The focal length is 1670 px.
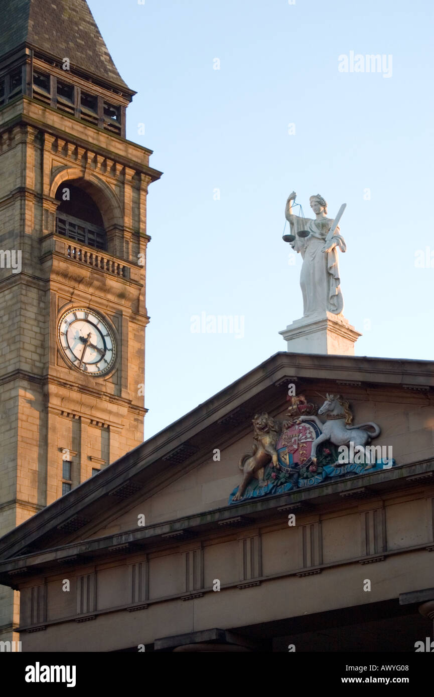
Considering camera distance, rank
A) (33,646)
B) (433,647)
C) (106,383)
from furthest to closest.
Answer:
(106,383) → (33,646) → (433,647)

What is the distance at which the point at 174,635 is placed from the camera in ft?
136

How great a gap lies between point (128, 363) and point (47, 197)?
8.15 m

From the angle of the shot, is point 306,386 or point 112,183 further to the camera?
point 112,183

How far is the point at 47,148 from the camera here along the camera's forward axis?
7381 centimetres

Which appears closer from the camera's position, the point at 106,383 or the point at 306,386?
the point at 306,386

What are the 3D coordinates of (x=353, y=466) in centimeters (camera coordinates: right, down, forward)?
(322, 278, 3925)

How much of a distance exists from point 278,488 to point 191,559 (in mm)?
3389

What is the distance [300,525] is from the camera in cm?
4041

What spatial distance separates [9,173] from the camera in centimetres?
7356

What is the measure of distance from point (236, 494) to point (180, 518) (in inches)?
62.1

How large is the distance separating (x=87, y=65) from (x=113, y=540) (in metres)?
39.3

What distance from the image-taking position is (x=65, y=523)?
1772 inches

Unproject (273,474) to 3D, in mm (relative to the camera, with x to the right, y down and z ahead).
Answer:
(1377, 3079, 40844)

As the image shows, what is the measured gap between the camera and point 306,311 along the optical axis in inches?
1735

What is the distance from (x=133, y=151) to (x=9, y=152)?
677 cm

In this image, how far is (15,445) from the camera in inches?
2687

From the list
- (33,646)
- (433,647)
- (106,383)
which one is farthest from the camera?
(106,383)

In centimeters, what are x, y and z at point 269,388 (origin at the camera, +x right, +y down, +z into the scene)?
(130, 100, 4159)

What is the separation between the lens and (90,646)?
4350cm

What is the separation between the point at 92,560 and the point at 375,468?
30.4ft

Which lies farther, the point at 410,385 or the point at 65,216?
the point at 65,216

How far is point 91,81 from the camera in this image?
255ft
